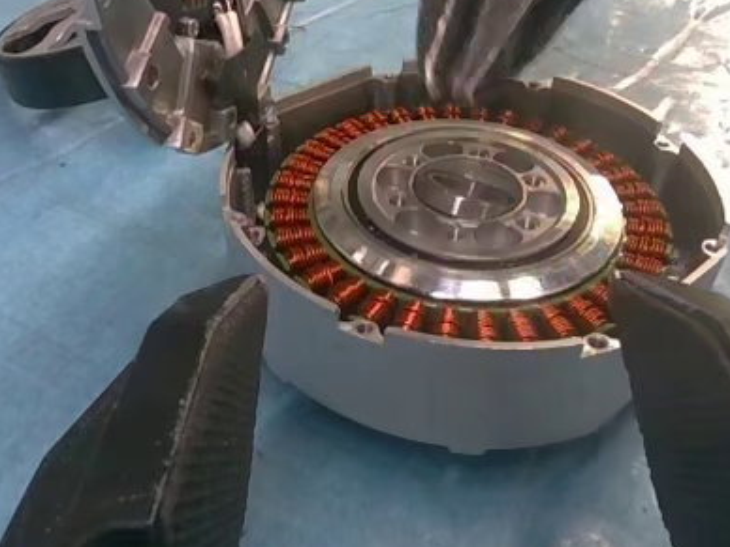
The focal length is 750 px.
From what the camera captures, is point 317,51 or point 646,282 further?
point 317,51

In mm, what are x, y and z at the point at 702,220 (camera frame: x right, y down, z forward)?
(68, -11, 149)

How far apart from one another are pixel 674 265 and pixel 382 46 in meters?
0.148

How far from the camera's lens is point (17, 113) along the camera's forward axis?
8.56 inches

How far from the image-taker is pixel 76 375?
14.5cm

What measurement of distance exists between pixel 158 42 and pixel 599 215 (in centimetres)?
8.8

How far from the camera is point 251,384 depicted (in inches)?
3.84

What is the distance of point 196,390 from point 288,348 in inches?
2.31

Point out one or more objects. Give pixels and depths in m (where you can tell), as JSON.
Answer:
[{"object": "spoked rotor", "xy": [469, 196], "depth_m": 0.144}, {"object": "dark ring", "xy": [40, 68]}]

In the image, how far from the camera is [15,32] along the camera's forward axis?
220mm

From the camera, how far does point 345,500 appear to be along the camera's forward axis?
0.128 meters

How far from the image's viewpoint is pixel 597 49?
0.852ft

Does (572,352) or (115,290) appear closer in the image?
(572,352)

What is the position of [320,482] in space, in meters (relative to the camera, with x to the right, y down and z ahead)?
(-0.008, 0.036, 0.130)

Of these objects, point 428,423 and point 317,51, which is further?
point 317,51

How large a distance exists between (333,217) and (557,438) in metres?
0.057

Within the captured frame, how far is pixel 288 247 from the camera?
136mm

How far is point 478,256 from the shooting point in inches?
5.20
